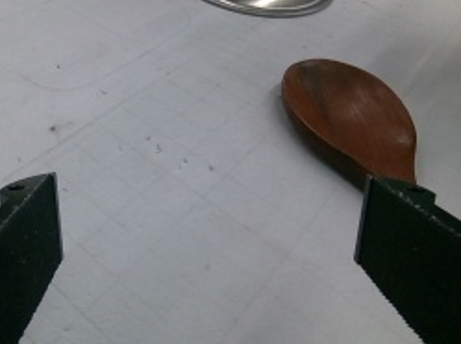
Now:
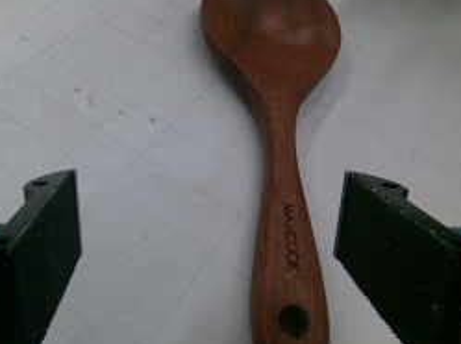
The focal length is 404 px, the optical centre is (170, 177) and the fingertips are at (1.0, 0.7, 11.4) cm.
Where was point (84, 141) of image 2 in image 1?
[154, 182]
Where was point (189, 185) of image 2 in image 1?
[243, 226]
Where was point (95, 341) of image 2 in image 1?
out of view
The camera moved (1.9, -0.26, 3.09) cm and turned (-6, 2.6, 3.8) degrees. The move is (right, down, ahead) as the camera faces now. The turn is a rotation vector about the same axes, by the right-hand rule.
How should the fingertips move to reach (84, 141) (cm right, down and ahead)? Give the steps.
Match in image 1: (154, 182)
Lens distortion: small
Without the rotation = (154, 182) rotated by (6, -2.6, -3.8) degrees = (134, 141)
Parallax in x = 134 - 84 = 50 px
Pixels from centre = 134 - 170 = -36 px
Depth = (focal length · move right - pixels from centre · move ahead) / parallax = (404 · 1.9 - (-36) · 3.09) / 50 = (767.6 - (-111.24)) / 50 = 878.84 / 50 = 17.6 cm
Right of the camera = (x - centre x) · depth / focal length = (84 - 170) · 17.6 / 404 = -3.7 cm
Down from the camera = (y - centre y) · depth / focal length = (141 - 177) · 17.6 / 404 = -1.6 cm
Offset = (right, down, depth) - fingertips = (-3.7, -1.6, 17.6) - (1.0, 0.7, 11.4) = (-4.7, -2.3, 6.2) cm
Between the fingers? no
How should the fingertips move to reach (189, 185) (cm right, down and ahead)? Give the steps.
Match in image 1: (243, 226)
Lens distortion: small
Without the rotation = (243, 226) rotated by (6, -2.6, -3.8) degrees = (225, 179)
Parallax in x = 225 - 189 = 36 px
Pixels from centre = 225 - 170 = 55 px
Depth = (focal length · move right - pixels from centre · move ahead) / parallax = (404 · 1.9 - 55 · 3.09) / 36 = (767.6 - 169.95) / 36 = 597.65 / 36 = 16.6 cm
Right of the camera = (x - centre x) · depth / focal length = (189 - 170) · 16.6 / 404 = 0.8 cm
Down from the camera = (y - centre y) · depth / focal length = (185 - 177) · 16.6 / 404 = 0.3 cm
Offset = (right, down, depth) - fingertips = (0.8, 0.3, 16.6) - (1.0, 0.7, 11.4) = (-0.2, -0.4, 5.2) cm
Between the fingers? no
